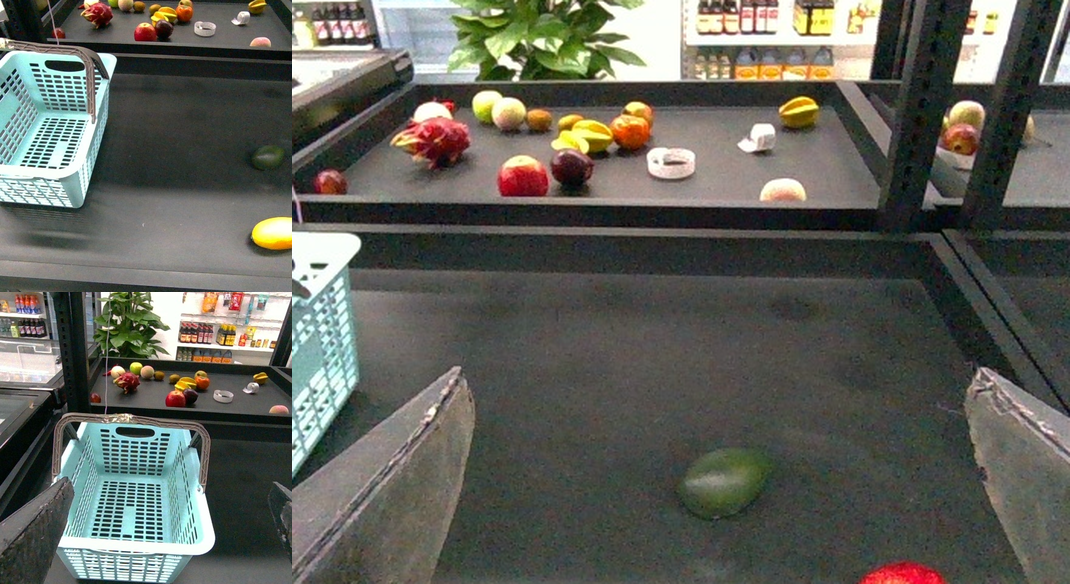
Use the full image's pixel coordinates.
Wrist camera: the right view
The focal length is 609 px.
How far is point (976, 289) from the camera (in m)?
0.775
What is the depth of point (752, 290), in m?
0.883
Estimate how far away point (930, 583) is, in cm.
45.0
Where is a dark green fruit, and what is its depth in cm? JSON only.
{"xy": [723, 481], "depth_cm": 55.2}
